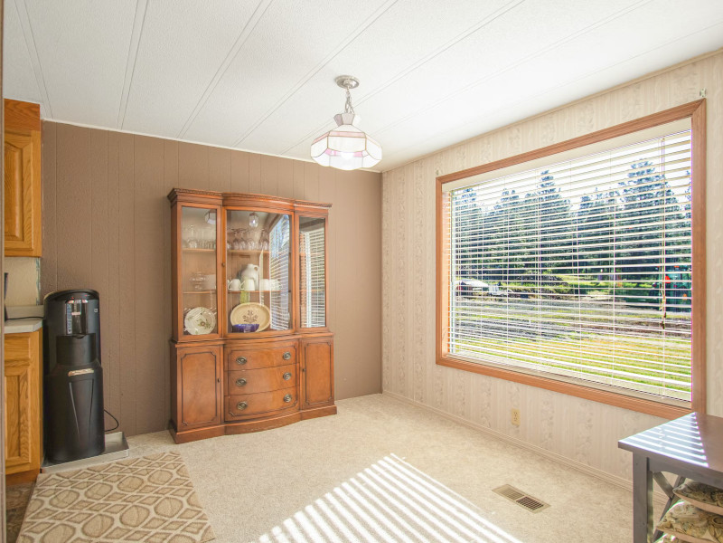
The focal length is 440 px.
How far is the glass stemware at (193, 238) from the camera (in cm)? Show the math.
Edge pixels: (191, 225), (193, 248)
Real size ≈ 19.7 cm
Apparent size = √((193 − 191)² + (248 − 225)²) = 23 px
Distance = focal length × real size / apparent size = 440 × 19.7 / 23 = 376.9 cm
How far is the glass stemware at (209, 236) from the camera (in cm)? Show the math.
Edge pixels: (209, 225), (209, 249)
Real size ≈ 20.1 cm
Apparent size = 249 − 225 = 24 px
Distance = focal length × real size / apparent size = 440 × 20.1 / 24 = 368.5 cm
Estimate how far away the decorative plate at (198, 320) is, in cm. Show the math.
Edge pixels: (183, 321), (216, 320)
Real size ≈ 27.3 cm
Apparent size = √((216 − 183)² + (321 − 320)²) = 33 px
Distance = focal length × real size / apparent size = 440 × 27.3 / 33 = 364.0 cm
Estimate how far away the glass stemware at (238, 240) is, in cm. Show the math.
Edge pixels: (238, 228), (238, 250)
Real size ≈ 19.1 cm
Apparent size = 250 − 228 = 22 px
Distance = focal length × real size / apparent size = 440 × 19.1 / 22 = 382.0 cm
